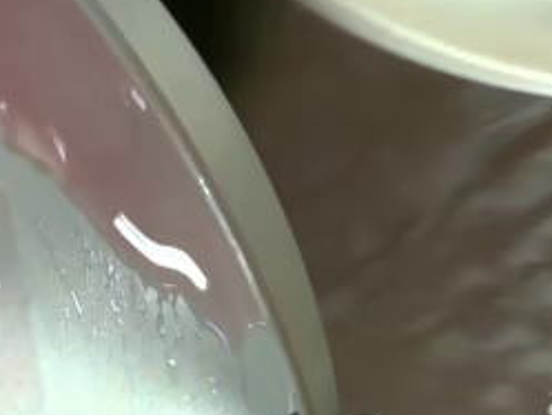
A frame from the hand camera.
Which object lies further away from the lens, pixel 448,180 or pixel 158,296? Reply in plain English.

Given pixel 448,180 and pixel 158,296, the farther one from the lens is pixel 448,180.

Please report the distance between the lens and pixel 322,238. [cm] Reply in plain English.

From the lens, pixel 322,238 is about 15.8 cm away.

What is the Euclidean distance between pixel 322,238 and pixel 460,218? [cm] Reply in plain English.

The Euclidean distance from pixel 322,238 to pixel 460,218 measures 3.0 cm.

